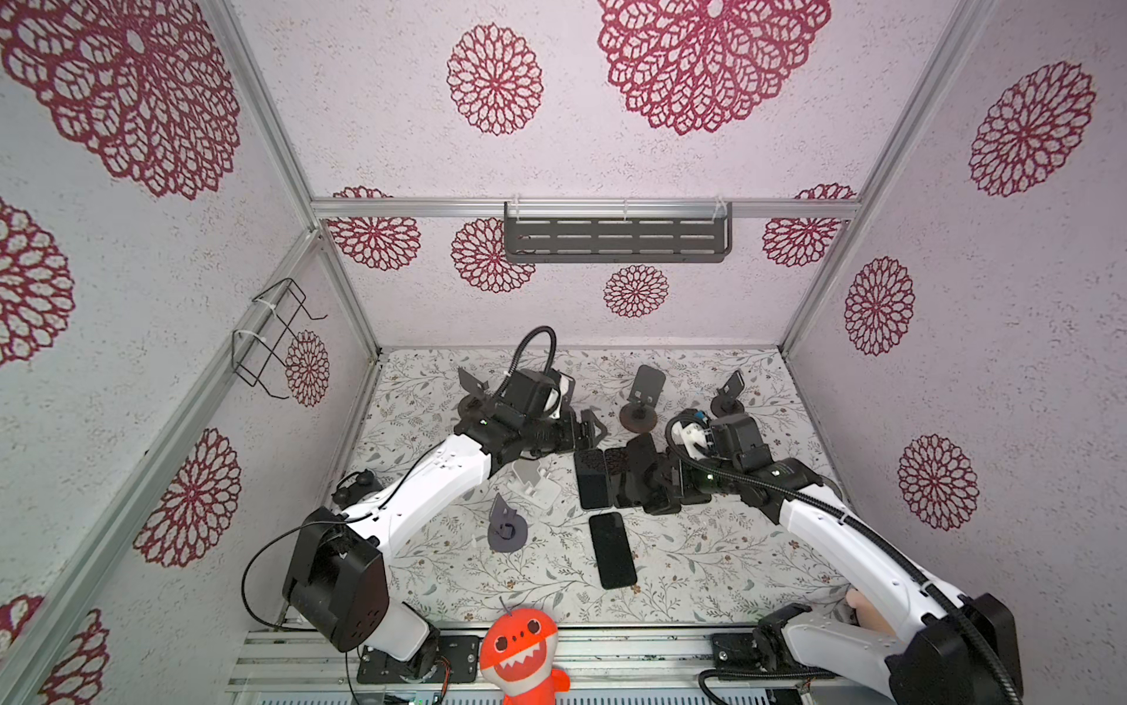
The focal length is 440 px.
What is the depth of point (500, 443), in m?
0.574
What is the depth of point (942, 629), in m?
0.401
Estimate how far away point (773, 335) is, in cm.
125.2
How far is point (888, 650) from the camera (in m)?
0.491
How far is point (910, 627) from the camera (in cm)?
42.6
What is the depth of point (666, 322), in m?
1.234
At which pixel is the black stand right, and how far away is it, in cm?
(735, 383), 103.5 cm
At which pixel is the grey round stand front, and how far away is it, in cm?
(508, 530), 84.9 cm
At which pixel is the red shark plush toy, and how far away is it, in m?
(519, 641), 0.695 m
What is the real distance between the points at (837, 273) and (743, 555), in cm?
71.1
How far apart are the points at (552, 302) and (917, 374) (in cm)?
80.9
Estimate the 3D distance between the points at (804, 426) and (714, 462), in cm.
53.8
